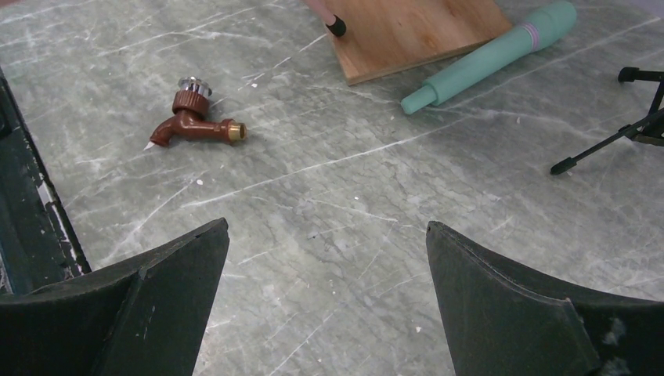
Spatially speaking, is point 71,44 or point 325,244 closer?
point 325,244

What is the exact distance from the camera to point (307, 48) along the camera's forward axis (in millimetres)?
450

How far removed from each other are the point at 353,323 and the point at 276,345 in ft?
0.23

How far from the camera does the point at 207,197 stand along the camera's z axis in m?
0.36

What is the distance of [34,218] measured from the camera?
0.37 m

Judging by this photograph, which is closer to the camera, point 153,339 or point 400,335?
point 153,339

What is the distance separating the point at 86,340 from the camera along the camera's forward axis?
0.219 ft

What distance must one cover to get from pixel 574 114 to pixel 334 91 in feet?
0.89

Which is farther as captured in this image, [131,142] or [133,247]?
[131,142]

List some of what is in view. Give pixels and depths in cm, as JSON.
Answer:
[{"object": "counter", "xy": [329, 204], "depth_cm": 34.8}, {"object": "wooden board", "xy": [407, 31], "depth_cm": 43.2}]

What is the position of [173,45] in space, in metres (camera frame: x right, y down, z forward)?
(-0.231, -0.197, 0.474)

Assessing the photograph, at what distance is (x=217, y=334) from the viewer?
301 mm

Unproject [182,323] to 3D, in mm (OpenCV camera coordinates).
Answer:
(-49, 43, 106)

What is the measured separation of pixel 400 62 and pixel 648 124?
255mm

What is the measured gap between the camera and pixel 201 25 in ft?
1.60

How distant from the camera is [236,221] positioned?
1.141 feet

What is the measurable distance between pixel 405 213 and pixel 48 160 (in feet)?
1.38

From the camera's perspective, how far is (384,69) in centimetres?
40.9
